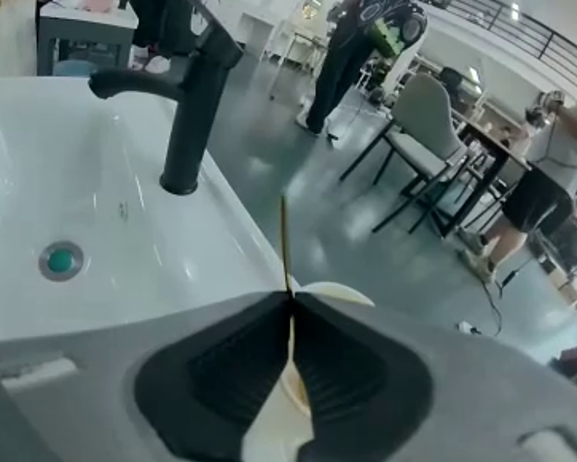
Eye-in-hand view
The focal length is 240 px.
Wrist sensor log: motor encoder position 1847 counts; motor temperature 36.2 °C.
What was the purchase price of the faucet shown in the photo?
The price of the faucet cannot be determined from the photo.

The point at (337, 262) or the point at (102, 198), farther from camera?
the point at (337, 262)

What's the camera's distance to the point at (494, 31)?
288.0 cm

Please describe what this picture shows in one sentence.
A gripper with dark, ridged fingers is positioned beside a white sink with a black faucet, while people stand near a chair and a table in a room with a grey floor.

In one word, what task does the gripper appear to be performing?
Grasping

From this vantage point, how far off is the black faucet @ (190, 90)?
18.2 cm

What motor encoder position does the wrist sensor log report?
1847 counts

